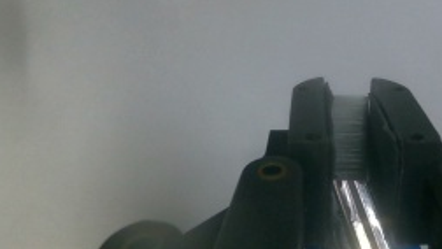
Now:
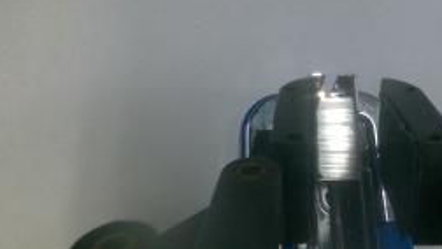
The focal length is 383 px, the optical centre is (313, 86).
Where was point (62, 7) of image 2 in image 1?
[84, 119]
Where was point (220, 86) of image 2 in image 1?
[230, 150]
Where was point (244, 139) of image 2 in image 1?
hidden
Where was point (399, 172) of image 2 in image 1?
on the gripper
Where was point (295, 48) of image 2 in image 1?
[283, 104]
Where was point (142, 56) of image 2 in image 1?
[161, 142]
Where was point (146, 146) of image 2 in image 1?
[182, 215]
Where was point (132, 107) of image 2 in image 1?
[163, 186]
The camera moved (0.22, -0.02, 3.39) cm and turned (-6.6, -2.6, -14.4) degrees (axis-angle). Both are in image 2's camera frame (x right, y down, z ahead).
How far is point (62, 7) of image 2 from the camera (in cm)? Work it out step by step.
In image 1: (84, 119)
Lens distortion: small
With the camera's turn undone = (84, 119) rotated by (6.6, 2.6, 14.4) degrees = (110, 20)
Parallax in x = 110 - 62 = 48 px
Pixels from centre = 110 - 313 = -203 px
Depth = (focal length * move right - pixels from centre * move ahead) / parallax = (383 * 0.22 - (-203) * 3.39) / 48 = (84.26 - (-688.17)) / 48 = 772.43 / 48 = 16.1 cm
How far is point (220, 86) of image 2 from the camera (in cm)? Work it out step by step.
In image 1: (230, 150)
Lens distortion: small
With the camera's turn undone = (230, 150) rotated by (6.6, 2.6, 14.4) degrees = (241, 85)
Parallax in x = 241 - 220 = 21 px
Pixels from centre = 241 - 313 = -72 px
Depth = (focal length * move right - pixels from centre * move ahead) / parallax = (383 * 0.22 - (-72) * 3.39) / 21 = (84.26 - (-244.08)) / 21 = 328.34 / 21 = 15.6 cm
